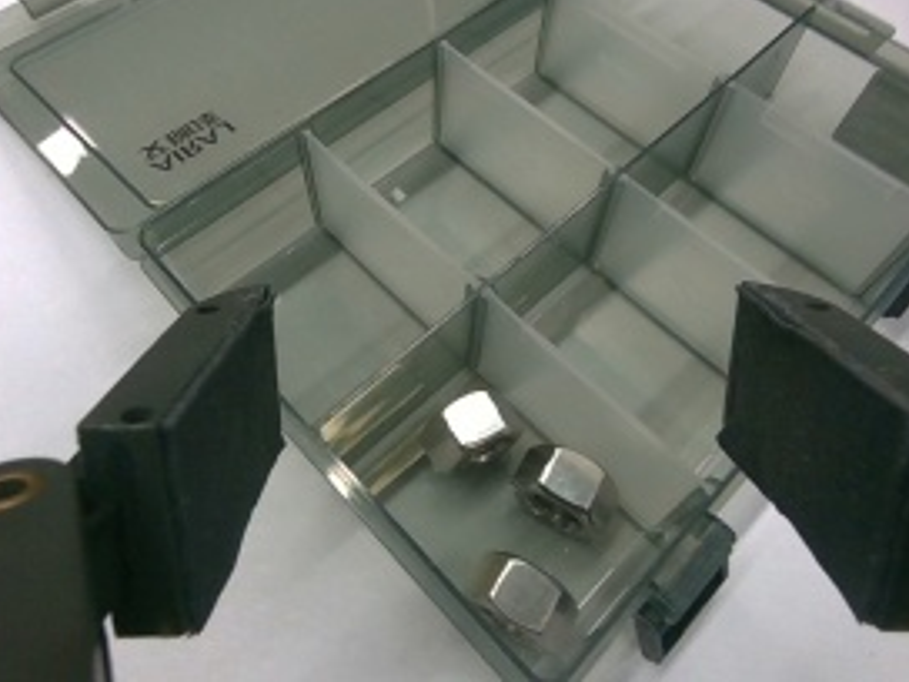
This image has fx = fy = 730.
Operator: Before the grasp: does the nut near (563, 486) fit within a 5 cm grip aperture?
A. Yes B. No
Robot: A.
